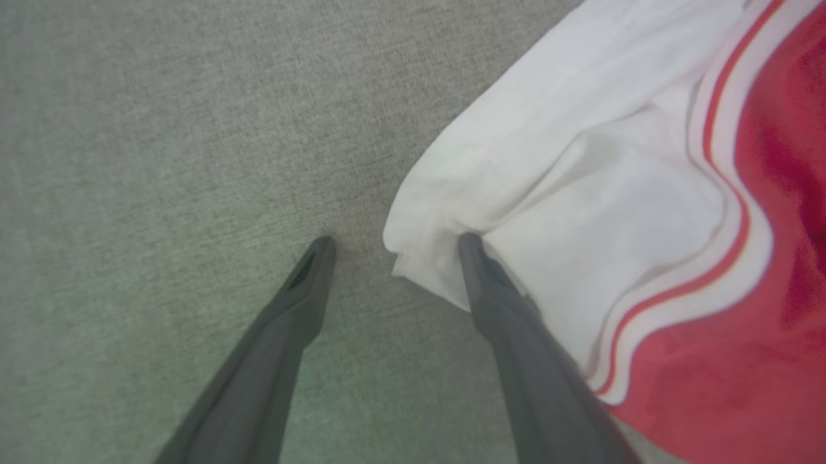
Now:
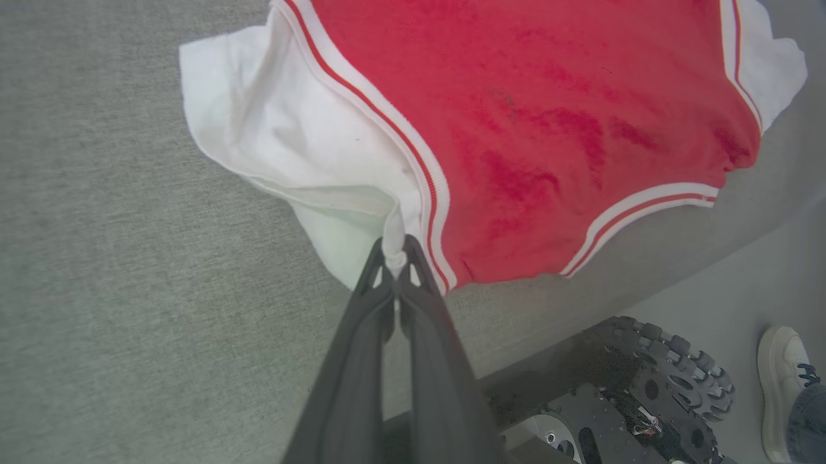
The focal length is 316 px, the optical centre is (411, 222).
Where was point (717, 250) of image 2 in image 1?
out of view
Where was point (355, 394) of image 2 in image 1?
on the gripper
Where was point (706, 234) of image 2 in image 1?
out of view
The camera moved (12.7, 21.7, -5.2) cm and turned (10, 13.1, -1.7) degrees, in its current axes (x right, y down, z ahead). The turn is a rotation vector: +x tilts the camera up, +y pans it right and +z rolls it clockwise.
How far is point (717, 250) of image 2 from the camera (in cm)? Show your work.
In image 1: out of view, so can't triangulate
Estimated depth ≈ 22.4 cm
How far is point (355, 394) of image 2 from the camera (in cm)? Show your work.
In image 1: it moves with the camera, so can't triangulate
Estimated depth ≈ 5.7 cm
